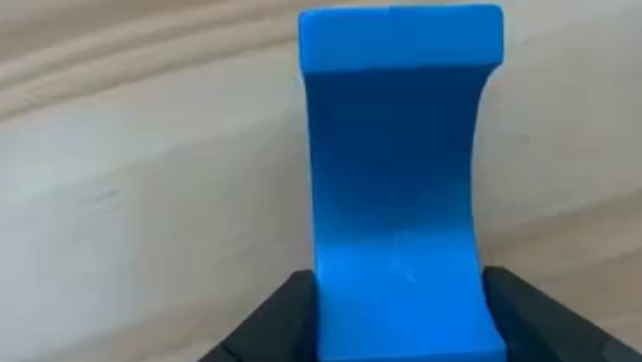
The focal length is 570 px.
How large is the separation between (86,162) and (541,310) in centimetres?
10.0

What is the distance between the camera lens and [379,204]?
0.329ft

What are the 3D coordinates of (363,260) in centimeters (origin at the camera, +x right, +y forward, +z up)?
(0.8, 9.9, -1.4)

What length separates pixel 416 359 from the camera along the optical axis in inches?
3.33

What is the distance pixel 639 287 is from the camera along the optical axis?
0.412ft

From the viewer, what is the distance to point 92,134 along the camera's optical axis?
0.422 feet

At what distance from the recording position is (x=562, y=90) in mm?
121

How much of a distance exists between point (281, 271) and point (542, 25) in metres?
0.078

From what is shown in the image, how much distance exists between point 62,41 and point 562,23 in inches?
4.24

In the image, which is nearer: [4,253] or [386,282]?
[386,282]

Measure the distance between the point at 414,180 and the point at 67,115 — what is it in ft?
0.261

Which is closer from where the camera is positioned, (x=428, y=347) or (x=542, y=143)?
(x=428, y=347)

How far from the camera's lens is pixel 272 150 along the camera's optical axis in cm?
12.7

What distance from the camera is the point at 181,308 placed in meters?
0.132

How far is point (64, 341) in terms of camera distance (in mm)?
135

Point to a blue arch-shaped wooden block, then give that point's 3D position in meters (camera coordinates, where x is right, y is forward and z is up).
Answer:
[399, 204], at (0.014, 0.100, -0.004)

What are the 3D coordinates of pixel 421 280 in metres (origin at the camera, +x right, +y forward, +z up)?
(0.017, 0.095, -0.017)
